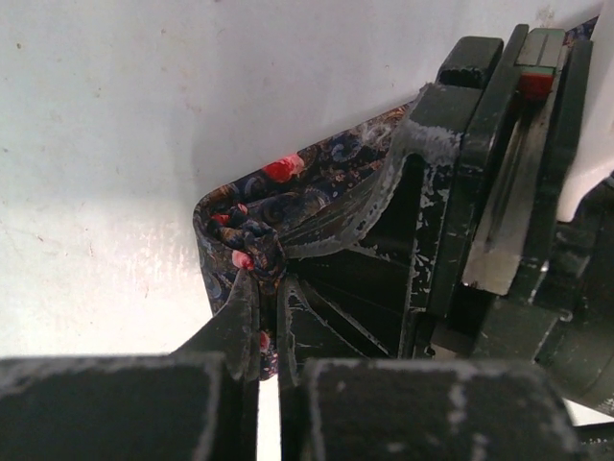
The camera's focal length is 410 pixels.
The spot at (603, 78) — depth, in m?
0.069 meters
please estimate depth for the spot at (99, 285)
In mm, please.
175 millimeters
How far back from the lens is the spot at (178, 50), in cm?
15.3 centimeters
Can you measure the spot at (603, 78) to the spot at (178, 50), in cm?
13.5 centimeters
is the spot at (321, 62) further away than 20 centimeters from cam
nope
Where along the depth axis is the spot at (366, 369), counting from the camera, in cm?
3.4 centimeters
